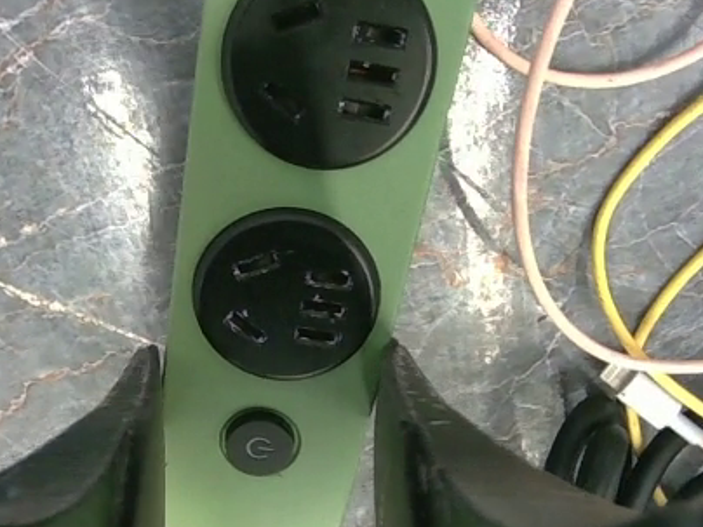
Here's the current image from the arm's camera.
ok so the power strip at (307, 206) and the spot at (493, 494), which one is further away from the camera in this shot the power strip at (307, 206)
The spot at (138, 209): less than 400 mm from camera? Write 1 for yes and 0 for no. 1
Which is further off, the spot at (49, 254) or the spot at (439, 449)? the spot at (49, 254)
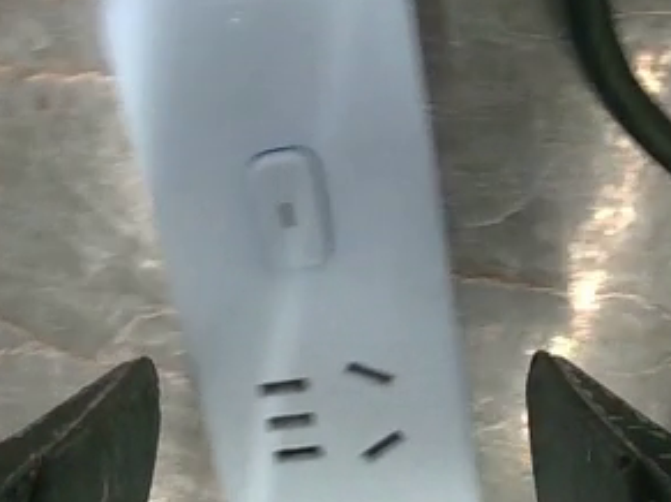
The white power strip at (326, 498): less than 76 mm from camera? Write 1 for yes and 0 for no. 0
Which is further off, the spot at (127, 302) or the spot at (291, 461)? the spot at (127, 302)
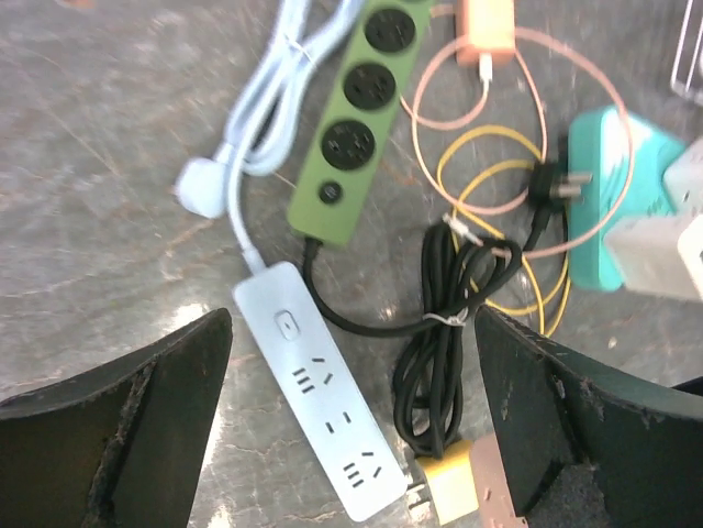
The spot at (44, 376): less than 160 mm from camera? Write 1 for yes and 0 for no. 0
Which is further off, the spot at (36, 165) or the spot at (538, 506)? the spot at (36, 165)
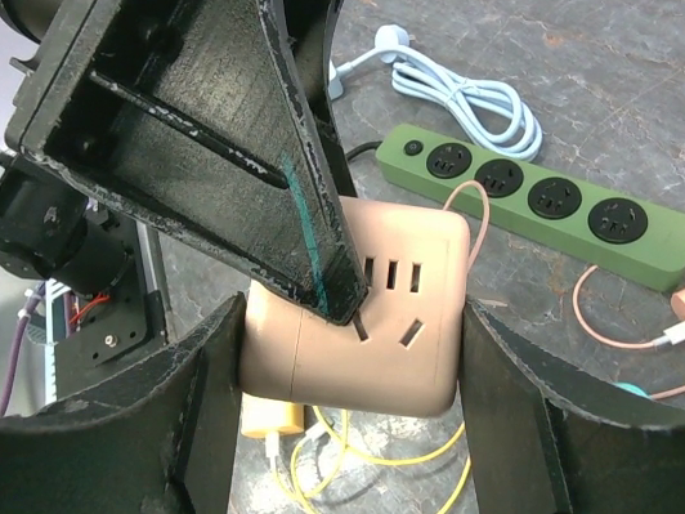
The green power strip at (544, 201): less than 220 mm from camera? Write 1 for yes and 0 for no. 0
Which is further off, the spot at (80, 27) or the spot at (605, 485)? the spot at (80, 27)
